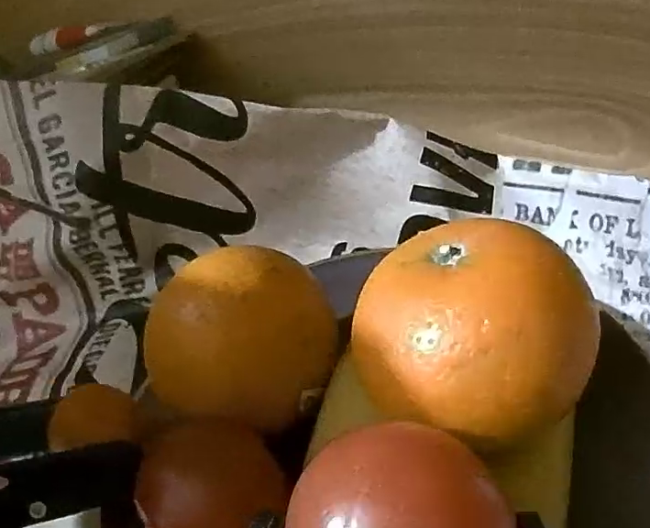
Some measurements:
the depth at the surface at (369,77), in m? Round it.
0.28 m.
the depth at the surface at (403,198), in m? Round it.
0.26 m.
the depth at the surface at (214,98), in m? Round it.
0.24 m.
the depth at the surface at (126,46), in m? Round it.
0.29 m.
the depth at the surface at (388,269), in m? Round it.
0.14 m.
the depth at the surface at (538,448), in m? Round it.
0.13 m.
